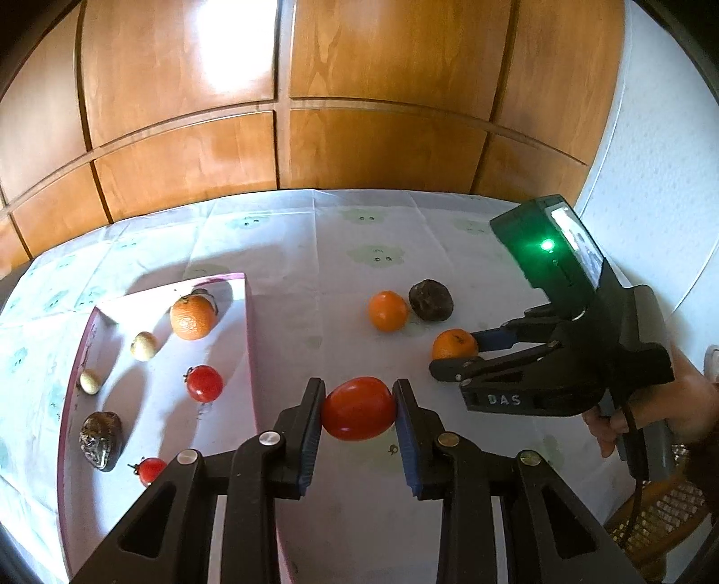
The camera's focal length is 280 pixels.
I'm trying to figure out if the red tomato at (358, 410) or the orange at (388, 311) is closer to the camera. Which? red tomato
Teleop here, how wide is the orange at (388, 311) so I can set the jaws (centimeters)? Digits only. 3
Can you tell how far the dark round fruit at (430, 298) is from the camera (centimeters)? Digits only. 26
